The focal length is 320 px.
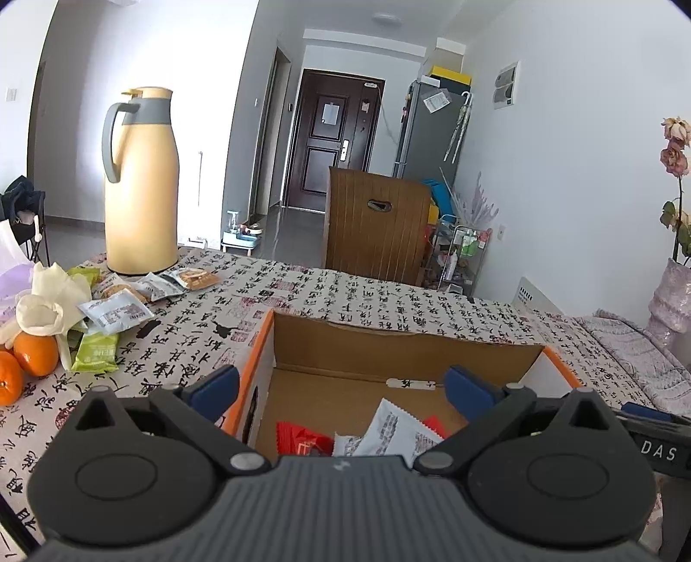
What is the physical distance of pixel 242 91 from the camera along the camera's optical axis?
2239 millimetres

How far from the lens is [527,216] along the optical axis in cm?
150.1

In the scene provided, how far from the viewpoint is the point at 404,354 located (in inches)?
13.12

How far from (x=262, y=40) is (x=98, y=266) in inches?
111.86

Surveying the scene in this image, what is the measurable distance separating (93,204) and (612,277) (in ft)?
13.102

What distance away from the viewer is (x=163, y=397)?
0.080 meters

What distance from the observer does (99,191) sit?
2.465 meters

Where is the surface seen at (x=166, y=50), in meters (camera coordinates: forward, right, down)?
(1.939, -1.558, -2.092)

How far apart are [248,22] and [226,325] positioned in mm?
2743

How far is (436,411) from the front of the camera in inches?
12.44

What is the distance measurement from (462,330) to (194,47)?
2.946 metres

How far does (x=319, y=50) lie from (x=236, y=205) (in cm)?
282.2

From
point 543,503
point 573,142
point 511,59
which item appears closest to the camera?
point 543,503

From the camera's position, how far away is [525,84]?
1489 millimetres

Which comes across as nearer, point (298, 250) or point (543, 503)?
point (543, 503)

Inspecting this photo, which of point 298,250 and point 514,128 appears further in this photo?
point 298,250

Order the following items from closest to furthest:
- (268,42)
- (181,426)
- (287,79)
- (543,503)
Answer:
1. (543,503)
2. (181,426)
3. (268,42)
4. (287,79)

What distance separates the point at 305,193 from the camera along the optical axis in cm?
457.7

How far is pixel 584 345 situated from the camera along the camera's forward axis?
1.688ft

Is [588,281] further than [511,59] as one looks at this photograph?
No

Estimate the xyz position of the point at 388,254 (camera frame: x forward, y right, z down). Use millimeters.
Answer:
(1165, 164, -121)

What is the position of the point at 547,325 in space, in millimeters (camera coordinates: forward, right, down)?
(577, 429, 78)

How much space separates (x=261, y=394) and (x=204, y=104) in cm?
270.6
